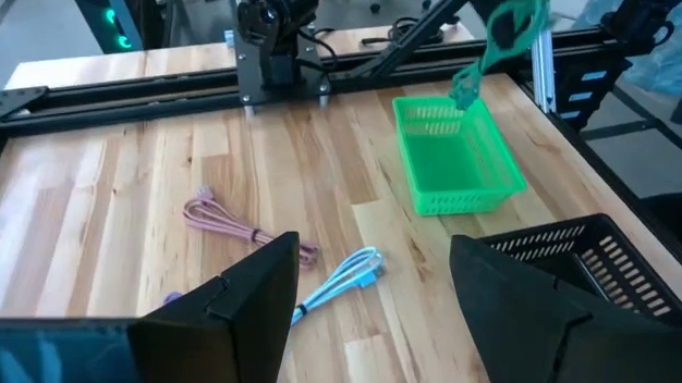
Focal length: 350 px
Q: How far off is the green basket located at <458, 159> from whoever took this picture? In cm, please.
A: The depth is 45.3 cm.
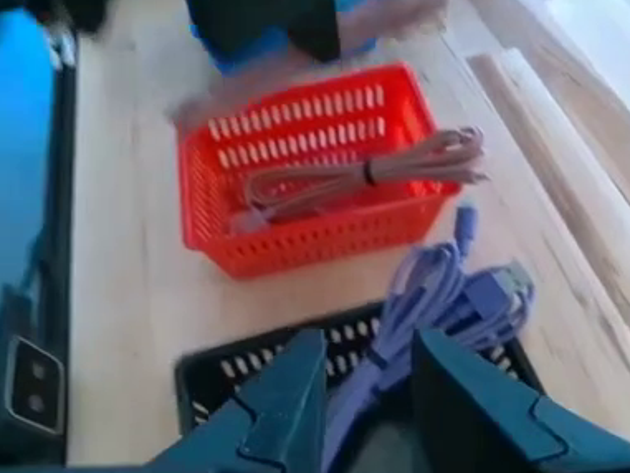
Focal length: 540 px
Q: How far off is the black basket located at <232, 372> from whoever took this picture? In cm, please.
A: The depth is 26.2 cm.
